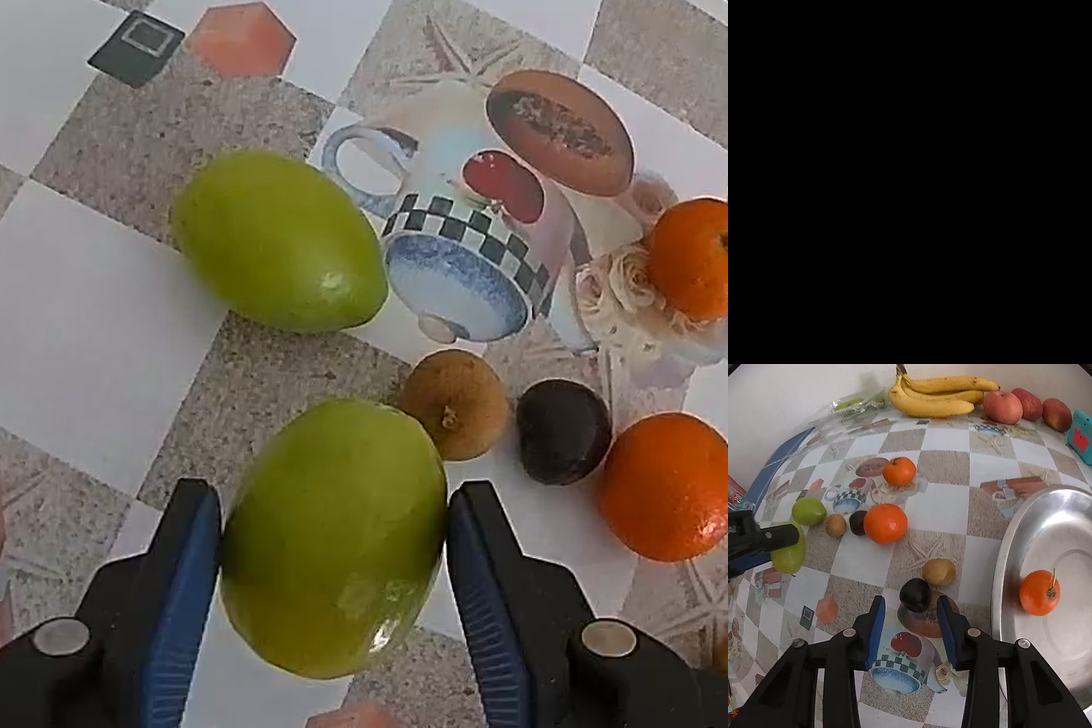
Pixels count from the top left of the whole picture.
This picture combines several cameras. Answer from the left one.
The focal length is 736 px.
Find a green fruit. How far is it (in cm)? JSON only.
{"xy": [334, 537], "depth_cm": 10.7}
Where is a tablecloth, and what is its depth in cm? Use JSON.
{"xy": [27, 325], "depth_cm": 17.6}
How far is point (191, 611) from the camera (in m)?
0.093
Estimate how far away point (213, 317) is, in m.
0.186
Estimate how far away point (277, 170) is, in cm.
16.5
